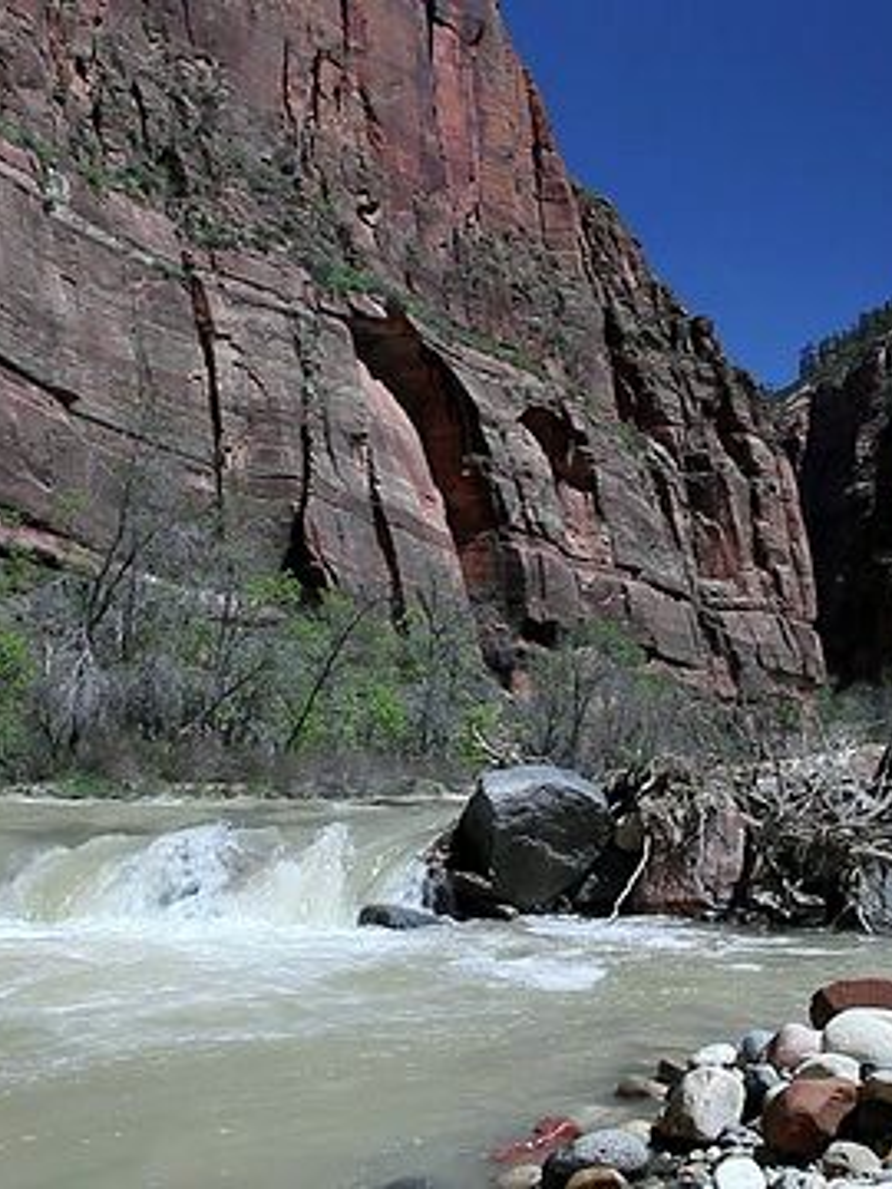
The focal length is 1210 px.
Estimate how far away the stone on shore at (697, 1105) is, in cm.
369.3
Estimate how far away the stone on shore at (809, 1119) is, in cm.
343.9
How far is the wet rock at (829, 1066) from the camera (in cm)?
372.7
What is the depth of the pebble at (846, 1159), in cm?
314.5
